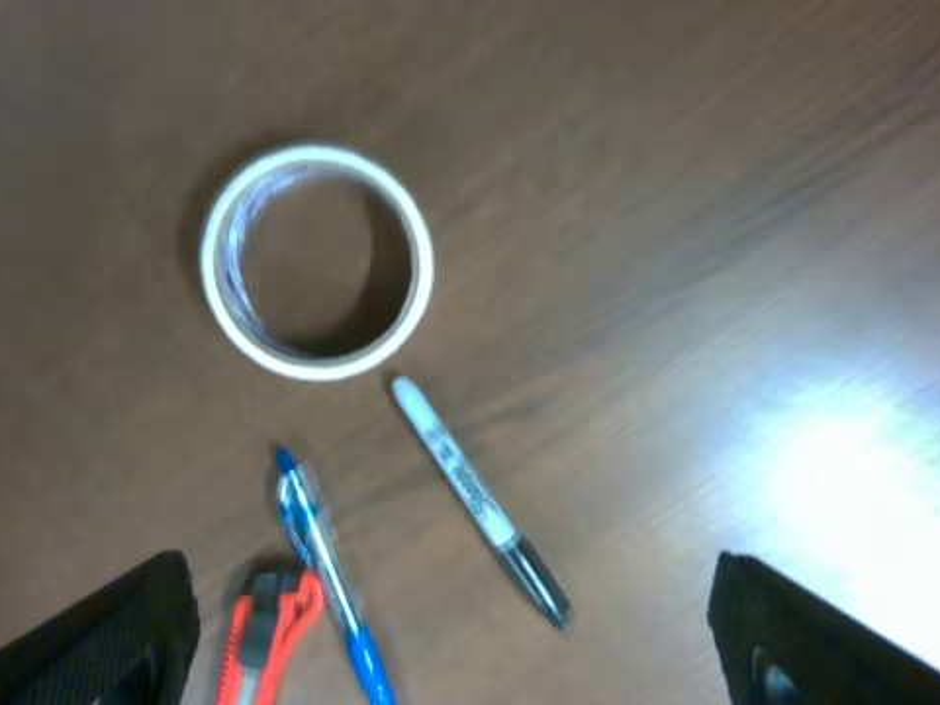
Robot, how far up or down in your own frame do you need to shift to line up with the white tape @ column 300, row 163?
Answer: Up 3.5 centimeters
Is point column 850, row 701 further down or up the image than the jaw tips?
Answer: Down
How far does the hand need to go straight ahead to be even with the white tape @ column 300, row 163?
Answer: ~18.6 centimeters
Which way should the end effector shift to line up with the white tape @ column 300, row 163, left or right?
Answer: Left
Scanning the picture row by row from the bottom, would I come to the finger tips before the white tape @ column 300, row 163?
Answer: Yes
